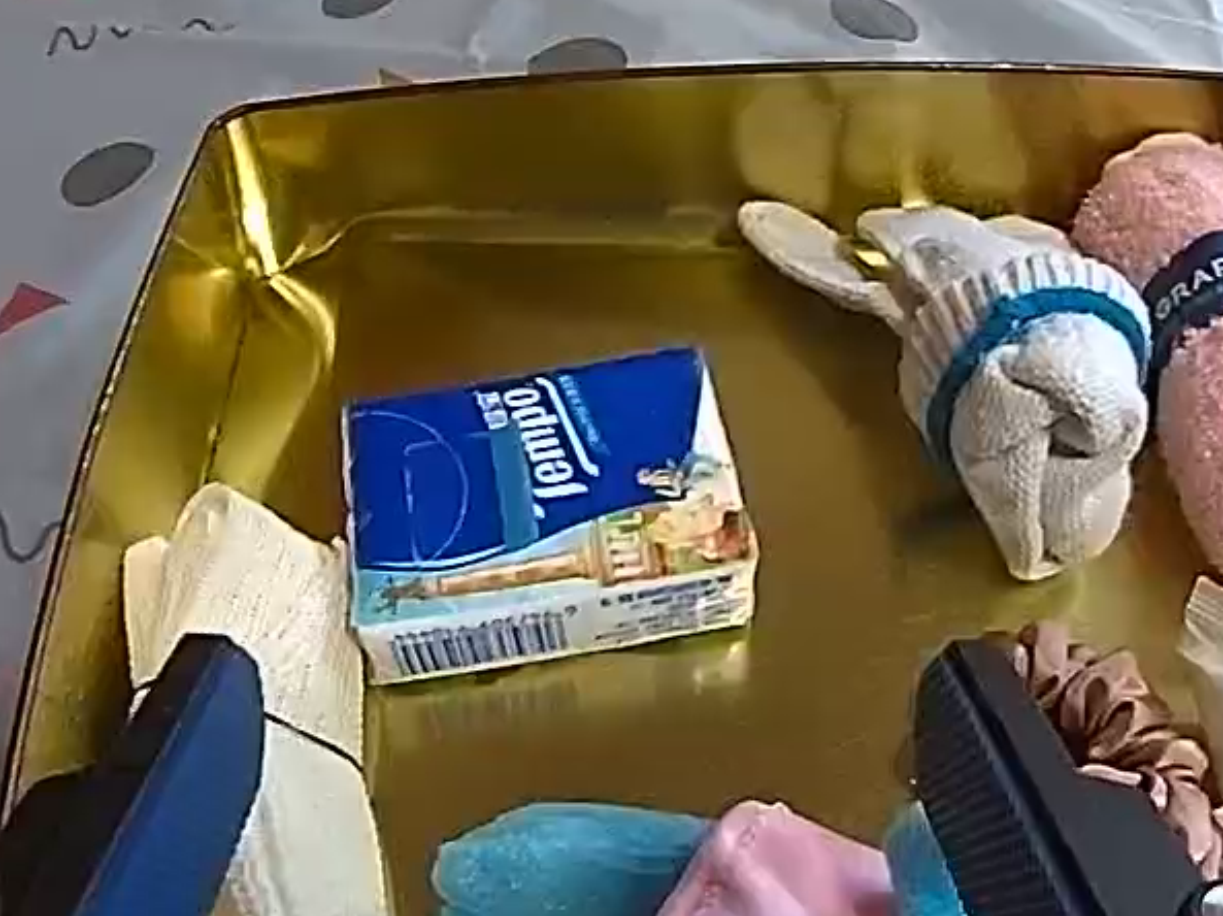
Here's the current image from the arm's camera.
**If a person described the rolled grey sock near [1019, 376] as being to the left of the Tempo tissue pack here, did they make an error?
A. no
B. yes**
B. yes

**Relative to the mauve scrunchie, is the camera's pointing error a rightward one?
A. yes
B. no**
B. no

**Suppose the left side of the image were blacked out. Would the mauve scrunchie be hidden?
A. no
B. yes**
A. no

